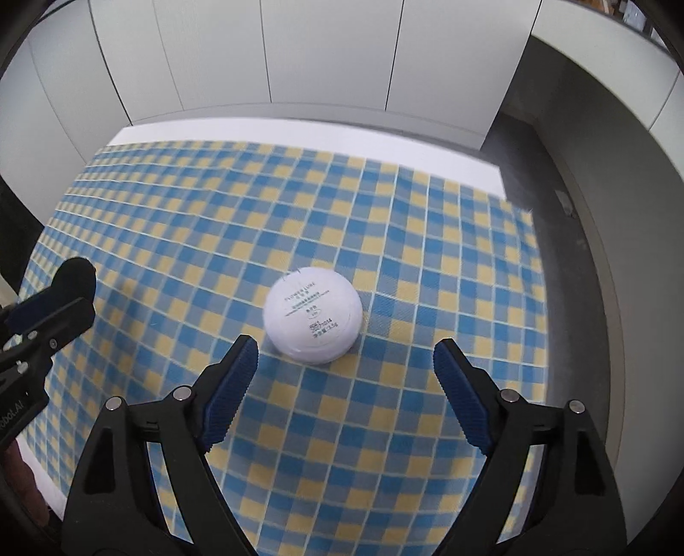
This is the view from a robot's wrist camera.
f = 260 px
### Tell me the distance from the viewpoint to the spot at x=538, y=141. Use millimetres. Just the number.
1117

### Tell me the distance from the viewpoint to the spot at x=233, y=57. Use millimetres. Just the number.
696

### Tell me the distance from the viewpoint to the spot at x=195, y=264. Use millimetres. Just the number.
169

